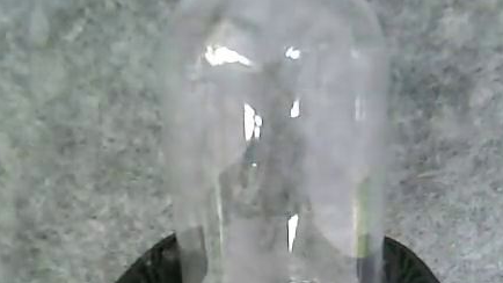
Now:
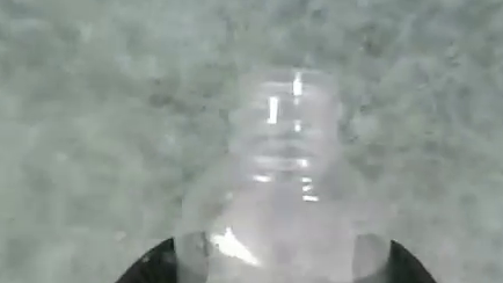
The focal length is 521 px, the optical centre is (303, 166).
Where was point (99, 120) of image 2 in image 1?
[140, 39]
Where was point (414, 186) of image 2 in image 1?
out of view
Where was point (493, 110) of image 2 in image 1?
out of view
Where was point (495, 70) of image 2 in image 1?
out of view
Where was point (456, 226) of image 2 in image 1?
out of view
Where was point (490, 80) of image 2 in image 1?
out of view
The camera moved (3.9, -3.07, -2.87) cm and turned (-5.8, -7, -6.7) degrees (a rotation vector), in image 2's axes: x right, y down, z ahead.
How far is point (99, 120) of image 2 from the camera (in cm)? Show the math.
In image 1: (140, 39)
Lens distortion: small
With the camera's turn undone = (140, 39) rotated by (5.8, 7, 6.7) degrees = (222, -29)
Shift in y = -29 - 120 = -149 px
Pixels from centre = -29 - 166 = -195 px
Depth = (focal length × move down - pixels from centre × move ahead) / shift = (521 × (-3.07) - (-195) × (-2.87)) / (-149) = (-1599.47 - 559.65) / (-149) = -2159.12 / (-149) = 14.5 cm
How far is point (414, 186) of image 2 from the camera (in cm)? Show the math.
In image 1: out of view, so can't triangulate
Depth by eye ≈ 15.4 cm
